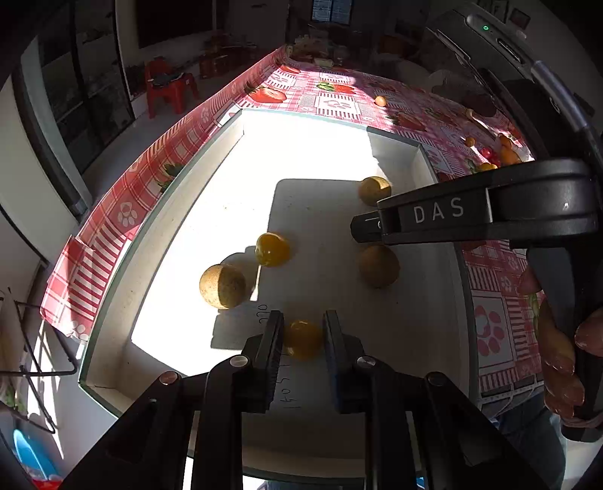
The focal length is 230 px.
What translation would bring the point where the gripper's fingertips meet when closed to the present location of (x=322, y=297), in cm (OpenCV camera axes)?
(1.2, -1.0, 1.2)

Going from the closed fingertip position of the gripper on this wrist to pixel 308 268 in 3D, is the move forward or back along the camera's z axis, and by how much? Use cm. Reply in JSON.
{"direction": "forward", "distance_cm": 2.3}

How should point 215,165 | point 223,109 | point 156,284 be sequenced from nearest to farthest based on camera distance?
point 156,284, point 215,165, point 223,109

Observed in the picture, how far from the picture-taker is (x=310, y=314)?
136 millimetres

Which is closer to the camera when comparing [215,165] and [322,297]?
[322,297]

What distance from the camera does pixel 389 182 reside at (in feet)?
0.71

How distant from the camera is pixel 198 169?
17.2 centimetres

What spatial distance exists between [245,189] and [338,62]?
1.97 m

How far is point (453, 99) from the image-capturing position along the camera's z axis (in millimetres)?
981

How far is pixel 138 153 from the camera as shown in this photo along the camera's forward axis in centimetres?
113.2

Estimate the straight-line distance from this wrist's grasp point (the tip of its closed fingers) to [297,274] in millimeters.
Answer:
31

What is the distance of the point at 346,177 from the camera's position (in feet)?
0.69

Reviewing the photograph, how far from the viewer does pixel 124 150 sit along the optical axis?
45.21 inches

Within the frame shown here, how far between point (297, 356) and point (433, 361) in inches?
3.57

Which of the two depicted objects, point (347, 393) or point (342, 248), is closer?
point (347, 393)

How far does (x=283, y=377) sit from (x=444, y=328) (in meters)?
0.11

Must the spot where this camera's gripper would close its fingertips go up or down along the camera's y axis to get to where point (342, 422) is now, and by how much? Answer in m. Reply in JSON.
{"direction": "down", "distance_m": 0.054}

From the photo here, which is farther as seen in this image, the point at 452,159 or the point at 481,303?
the point at 452,159

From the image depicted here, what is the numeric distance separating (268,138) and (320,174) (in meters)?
0.09

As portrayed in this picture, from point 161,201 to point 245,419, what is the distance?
0.472 ft

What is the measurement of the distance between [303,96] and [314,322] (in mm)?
387

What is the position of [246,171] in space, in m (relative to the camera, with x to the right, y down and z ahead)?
(-0.054, -0.081, 0.204)

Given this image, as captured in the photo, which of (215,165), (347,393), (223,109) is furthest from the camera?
(223,109)

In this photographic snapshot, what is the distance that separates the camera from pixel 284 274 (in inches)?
5.86

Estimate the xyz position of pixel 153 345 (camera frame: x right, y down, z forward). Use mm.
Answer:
(-91, 53, 113)

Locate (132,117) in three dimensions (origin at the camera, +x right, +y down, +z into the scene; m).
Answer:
(-1.453, -1.194, 1.295)

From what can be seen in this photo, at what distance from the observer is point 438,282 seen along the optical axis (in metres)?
0.15
